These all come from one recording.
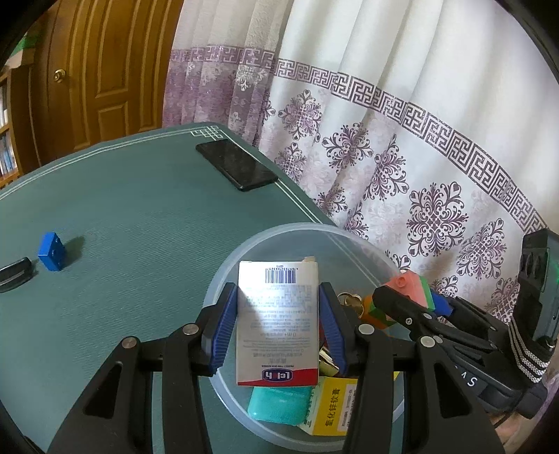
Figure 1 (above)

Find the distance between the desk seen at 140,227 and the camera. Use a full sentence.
The z-distance from the camera to the desk seen at 140,227 is 0.22 metres.
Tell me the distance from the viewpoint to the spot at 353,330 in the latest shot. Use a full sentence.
From the lens, the spot at 353,330 in the latest shot is about 0.07 metres away.
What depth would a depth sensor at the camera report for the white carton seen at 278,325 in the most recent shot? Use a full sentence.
The distance between the lens and the white carton seen at 278,325 in the most recent shot is 0.11 metres.
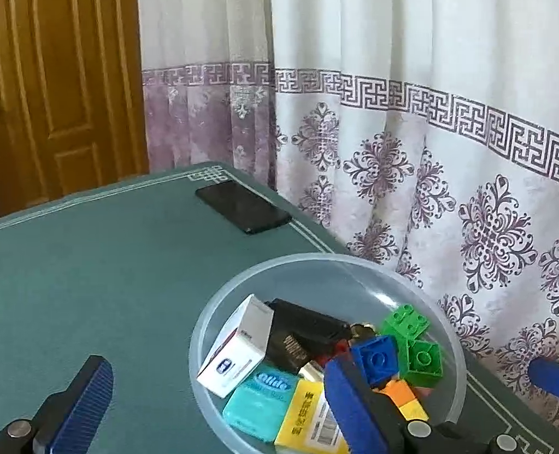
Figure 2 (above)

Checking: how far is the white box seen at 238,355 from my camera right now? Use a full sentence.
The range from the camera to the white box seen at 238,355 is 0.20 metres.
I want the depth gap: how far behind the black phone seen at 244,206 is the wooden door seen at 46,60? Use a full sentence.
The range offset of the wooden door seen at 46,60 beyond the black phone seen at 244,206 is 0.43 metres.
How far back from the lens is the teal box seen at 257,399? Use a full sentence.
The z-distance from the camera to the teal box seen at 257,399 is 0.19 metres.
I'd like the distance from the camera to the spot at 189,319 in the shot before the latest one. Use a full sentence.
The depth of the spot at 189,319 in the shot before the latest one is 0.17 metres.
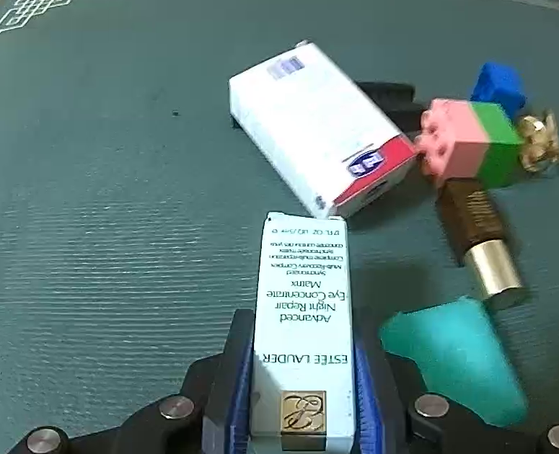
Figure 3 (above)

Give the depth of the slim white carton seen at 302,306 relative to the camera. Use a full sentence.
The slim white carton seen at 302,306 sits 0.11 metres from the camera.
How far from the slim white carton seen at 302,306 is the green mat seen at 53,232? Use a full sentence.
The estimated distance from the slim white carton seen at 302,306 to the green mat seen at 53,232 is 0.13 metres.
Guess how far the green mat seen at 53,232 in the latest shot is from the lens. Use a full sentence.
The distance between the camera and the green mat seen at 53,232 in the latest shot comes out to 0.18 metres.
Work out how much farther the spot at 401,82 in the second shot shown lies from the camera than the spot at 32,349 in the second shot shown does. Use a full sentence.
Seen from the camera, the spot at 401,82 in the second shot shown lies further off than the spot at 32,349 in the second shot shown by about 0.24 metres.
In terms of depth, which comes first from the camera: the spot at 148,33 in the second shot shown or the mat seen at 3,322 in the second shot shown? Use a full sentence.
In the comparison between the spot at 148,33 in the second shot shown and the mat seen at 3,322 in the second shot shown, the closer to the camera is the mat seen at 3,322 in the second shot shown.
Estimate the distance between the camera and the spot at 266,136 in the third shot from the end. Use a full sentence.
Along the camera's viewing axis, the spot at 266,136 in the third shot from the end is 0.53 metres out.
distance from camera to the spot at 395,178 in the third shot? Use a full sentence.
The spot at 395,178 in the third shot lies at roughly 0.18 metres from the camera.
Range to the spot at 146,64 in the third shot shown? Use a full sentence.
The camera sees the spot at 146,64 in the third shot shown at a depth of 0.28 metres.
